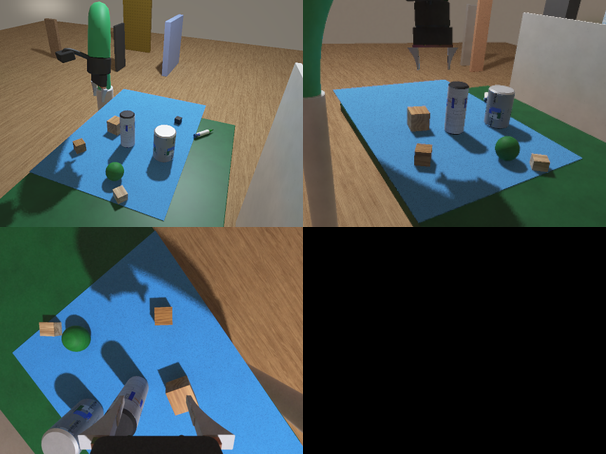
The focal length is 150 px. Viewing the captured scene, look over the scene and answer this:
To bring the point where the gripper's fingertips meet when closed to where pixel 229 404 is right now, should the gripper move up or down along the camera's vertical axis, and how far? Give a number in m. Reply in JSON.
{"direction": "down", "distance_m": 0.083}

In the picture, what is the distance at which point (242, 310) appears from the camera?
34.88 inches

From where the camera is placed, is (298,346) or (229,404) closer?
(229,404)

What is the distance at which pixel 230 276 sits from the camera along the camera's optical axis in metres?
0.869

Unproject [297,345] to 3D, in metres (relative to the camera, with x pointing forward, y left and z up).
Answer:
(0.876, -0.861, -0.032)

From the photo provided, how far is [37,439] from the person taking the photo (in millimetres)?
409

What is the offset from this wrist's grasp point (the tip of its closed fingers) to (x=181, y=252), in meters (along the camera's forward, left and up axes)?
(0.732, -0.175, 0.587)

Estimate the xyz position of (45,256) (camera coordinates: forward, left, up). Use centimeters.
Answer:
(33.6, 23.8, 18.9)

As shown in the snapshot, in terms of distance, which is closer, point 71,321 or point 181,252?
point 71,321

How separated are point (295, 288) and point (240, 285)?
0.295 meters

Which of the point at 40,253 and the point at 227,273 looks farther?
the point at 227,273

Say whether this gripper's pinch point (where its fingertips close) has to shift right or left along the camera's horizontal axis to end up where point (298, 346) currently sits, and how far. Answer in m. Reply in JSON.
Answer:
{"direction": "right", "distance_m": 0.865}

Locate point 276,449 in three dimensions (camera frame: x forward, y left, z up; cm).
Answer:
(33.0, -27.7, -24.2)

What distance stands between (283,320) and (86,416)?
1.098m

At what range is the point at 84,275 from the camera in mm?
331

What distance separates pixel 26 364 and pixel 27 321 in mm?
110

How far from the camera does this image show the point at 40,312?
35.6cm

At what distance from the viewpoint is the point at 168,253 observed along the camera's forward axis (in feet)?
0.989

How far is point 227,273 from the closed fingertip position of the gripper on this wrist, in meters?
0.954

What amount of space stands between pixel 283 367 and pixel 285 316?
0.310 meters

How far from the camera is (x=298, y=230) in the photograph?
0.798 m

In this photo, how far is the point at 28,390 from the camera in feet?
1.281

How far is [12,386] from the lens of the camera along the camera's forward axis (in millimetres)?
395

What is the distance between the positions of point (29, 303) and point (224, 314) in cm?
91.7

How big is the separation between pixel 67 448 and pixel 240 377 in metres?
0.362
